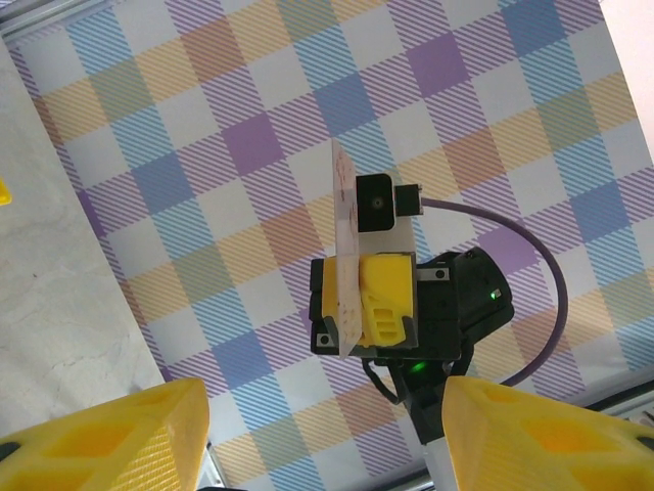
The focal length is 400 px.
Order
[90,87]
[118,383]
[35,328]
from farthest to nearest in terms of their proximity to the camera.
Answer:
1. [90,87]
2. [118,383]
3. [35,328]

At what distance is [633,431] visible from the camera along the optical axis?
65mm

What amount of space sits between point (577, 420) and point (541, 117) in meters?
0.775

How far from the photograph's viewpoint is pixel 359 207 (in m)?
0.286

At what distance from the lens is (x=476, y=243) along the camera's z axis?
2.387 ft

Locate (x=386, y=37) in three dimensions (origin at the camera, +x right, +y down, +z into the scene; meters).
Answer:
(0.115, -0.367, 0.698)

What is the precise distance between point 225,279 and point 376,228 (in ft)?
1.627

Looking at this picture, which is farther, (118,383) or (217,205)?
(217,205)

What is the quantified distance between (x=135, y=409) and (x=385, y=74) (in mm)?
727

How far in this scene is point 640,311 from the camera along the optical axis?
0.743 meters

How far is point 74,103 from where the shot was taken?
0.700 metres

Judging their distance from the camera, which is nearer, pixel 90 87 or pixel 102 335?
pixel 102 335

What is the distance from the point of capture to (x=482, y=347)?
74.2cm

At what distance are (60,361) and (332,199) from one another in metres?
0.468

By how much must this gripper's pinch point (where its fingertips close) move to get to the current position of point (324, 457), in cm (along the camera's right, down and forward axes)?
(0.5, 36.5, 66.5)

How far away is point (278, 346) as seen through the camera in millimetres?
739

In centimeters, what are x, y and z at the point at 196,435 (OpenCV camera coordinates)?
(-2.7, 4.1, 8.7)

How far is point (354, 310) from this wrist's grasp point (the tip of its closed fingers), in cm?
10.5

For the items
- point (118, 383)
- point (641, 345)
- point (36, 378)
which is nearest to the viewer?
point (36, 378)

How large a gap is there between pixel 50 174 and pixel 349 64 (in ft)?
1.695

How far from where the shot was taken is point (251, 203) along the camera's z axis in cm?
71.8

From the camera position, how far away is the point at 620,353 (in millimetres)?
749

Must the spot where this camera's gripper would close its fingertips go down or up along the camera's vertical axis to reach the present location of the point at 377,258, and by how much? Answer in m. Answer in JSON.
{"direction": "up", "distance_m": 0.029}

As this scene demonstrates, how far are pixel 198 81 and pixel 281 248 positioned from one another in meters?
0.327

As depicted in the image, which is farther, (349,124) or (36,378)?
(349,124)

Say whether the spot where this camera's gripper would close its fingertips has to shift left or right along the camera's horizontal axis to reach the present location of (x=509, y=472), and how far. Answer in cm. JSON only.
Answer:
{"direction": "right", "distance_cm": 2.9}

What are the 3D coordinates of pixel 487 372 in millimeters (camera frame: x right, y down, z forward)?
(313, 236, 748)
